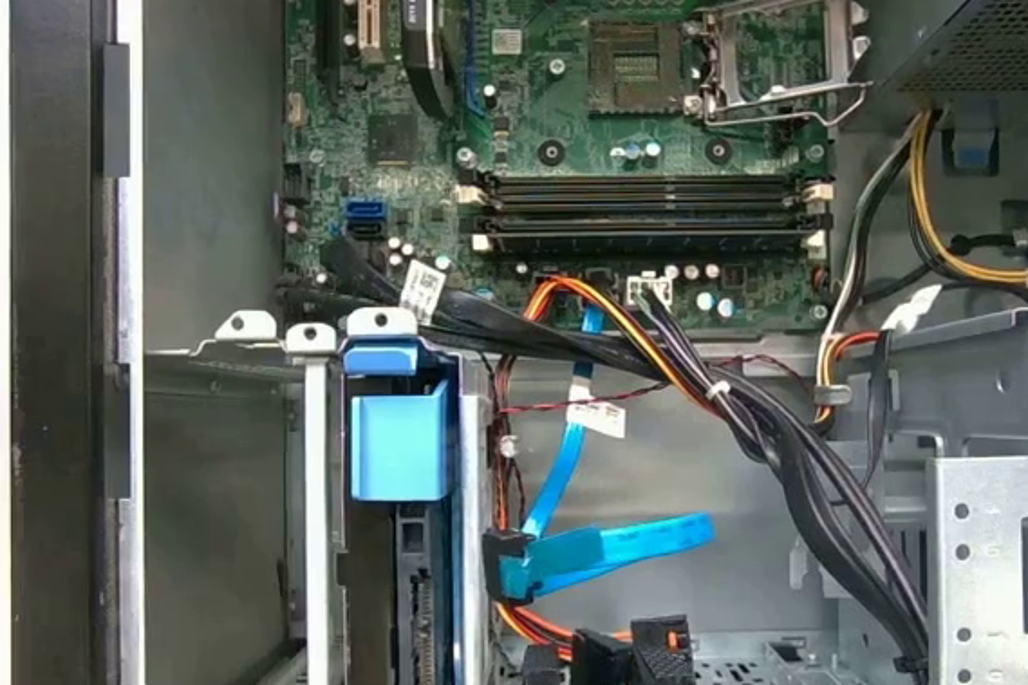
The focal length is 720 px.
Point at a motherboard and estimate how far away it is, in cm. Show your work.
Position in the image: (503, 131)
Opposite edges: (286, 148), (830, 148)
Size in the image = 830 - 286 = 544 px
True size ≈ 24.3 cm
Distance from the camera = focal length * true size / size in the image = 720 * 24.3 / 544 = 32.2 cm
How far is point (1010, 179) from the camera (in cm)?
33.0
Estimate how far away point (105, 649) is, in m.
0.164
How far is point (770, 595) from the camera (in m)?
0.334
